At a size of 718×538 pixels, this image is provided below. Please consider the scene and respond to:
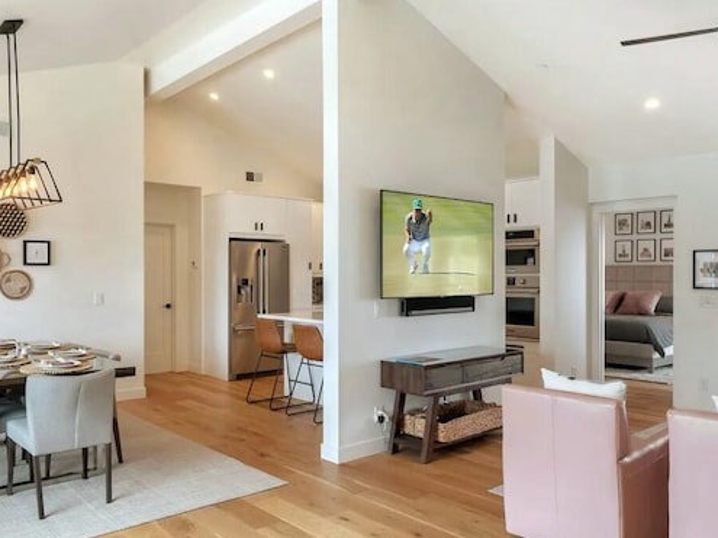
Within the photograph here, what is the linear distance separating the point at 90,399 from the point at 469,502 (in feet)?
7.50

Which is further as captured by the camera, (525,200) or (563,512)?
(525,200)

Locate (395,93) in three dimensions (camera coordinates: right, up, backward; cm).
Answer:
(28, 138, -485)

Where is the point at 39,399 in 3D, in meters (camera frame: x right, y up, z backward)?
(-1.75, -0.72, -3.28)

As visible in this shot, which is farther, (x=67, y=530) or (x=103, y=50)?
(x=103, y=50)

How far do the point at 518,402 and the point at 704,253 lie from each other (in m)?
3.95

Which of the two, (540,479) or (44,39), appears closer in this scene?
(540,479)

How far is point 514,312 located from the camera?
707 cm

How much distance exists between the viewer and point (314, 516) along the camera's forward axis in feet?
11.1

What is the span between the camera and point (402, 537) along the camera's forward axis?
3.16m

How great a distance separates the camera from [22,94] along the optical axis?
567 centimetres

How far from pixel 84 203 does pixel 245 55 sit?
218 centimetres

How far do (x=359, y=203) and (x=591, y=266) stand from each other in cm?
356

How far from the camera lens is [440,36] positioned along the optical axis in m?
5.29

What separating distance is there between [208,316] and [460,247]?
393 centimetres

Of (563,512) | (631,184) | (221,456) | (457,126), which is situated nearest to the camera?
(563,512)

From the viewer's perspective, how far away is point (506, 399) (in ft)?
10.3

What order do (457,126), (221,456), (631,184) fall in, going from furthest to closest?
(631,184) > (457,126) > (221,456)

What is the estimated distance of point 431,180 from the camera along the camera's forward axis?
514 cm

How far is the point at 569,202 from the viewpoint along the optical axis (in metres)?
6.74

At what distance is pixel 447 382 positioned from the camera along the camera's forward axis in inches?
180

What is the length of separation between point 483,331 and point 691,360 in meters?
2.13

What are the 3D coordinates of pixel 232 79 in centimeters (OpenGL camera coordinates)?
(-142, 214, -684)
